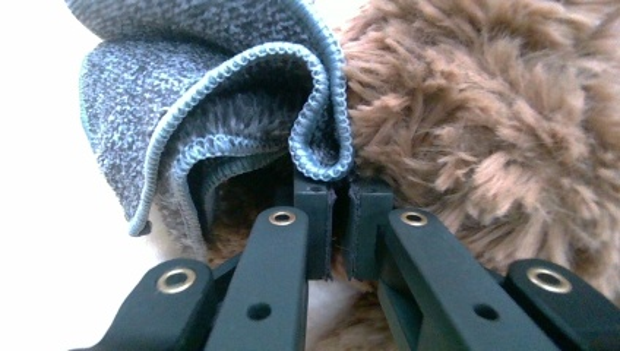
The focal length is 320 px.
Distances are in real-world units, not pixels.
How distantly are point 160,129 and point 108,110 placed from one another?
0.093 ft

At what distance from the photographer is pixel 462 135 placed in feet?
0.26

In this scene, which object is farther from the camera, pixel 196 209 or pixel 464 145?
pixel 196 209

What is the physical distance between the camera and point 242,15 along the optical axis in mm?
91

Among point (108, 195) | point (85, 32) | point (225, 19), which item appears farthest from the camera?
point (85, 32)

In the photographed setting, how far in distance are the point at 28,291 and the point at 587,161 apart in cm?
20.4

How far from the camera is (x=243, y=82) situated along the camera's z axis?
0.295 ft

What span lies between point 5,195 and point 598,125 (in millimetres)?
236

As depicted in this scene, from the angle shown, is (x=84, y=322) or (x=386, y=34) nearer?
(x=386, y=34)

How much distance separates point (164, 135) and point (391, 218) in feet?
0.21

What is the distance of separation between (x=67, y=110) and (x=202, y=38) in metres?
0.15

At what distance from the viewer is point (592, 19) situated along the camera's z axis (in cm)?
6.9

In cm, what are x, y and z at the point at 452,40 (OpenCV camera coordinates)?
(3.5, -3.4, 7.9)

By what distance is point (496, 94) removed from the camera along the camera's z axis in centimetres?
7.5

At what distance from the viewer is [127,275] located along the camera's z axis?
14.5cm

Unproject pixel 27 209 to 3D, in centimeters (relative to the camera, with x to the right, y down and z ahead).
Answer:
(-14.0, 1.7, 15.6)

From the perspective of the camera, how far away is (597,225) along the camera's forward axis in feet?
0.24

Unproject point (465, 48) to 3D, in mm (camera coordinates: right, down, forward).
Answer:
(38, -31, 78)

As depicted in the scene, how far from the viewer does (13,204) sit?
156mm

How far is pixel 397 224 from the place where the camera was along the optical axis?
74 mm

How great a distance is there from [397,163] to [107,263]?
0.14 meters

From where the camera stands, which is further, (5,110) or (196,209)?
(5,110)

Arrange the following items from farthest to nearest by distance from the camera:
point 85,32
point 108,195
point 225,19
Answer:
1. point 85,32
2. point 108,195
3. point 225,19
